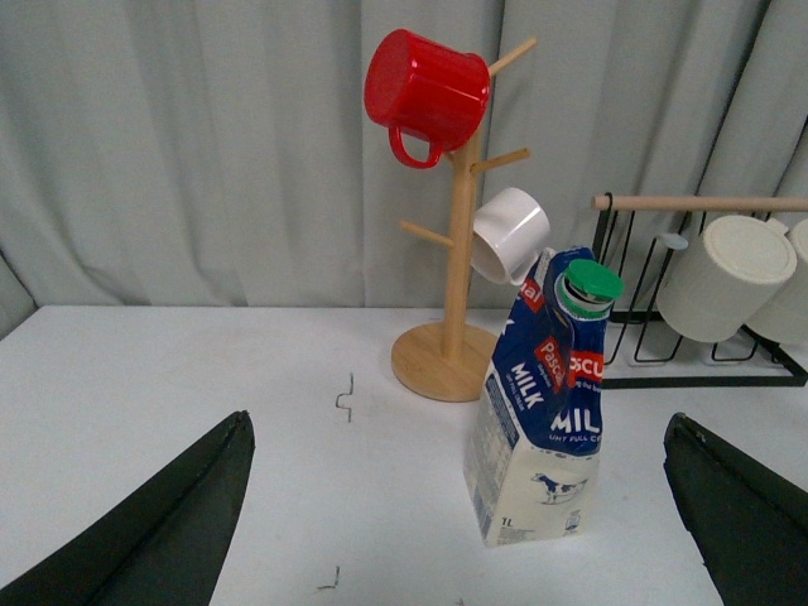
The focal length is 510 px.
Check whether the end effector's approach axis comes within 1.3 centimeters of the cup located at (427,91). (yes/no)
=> no
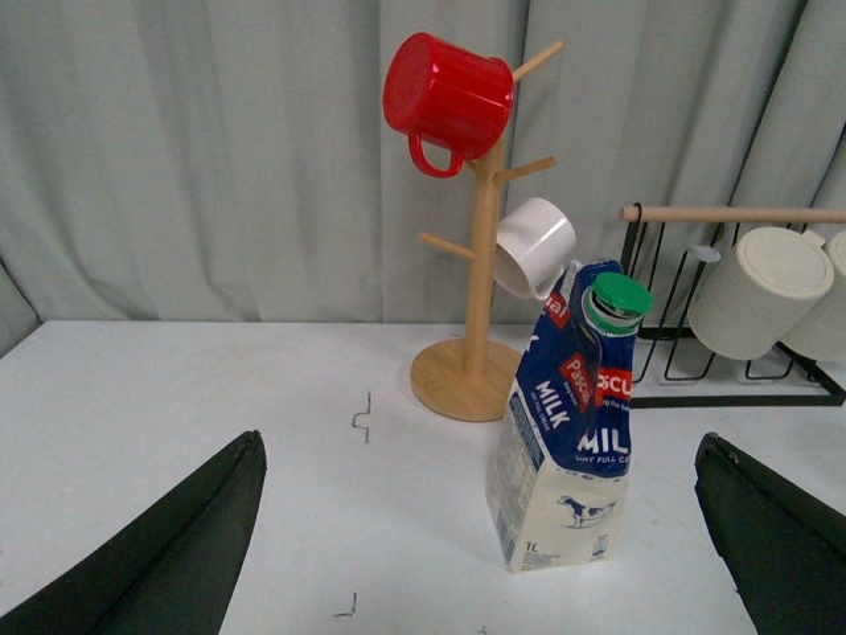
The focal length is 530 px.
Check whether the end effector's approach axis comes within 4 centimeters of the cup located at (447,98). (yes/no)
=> yes
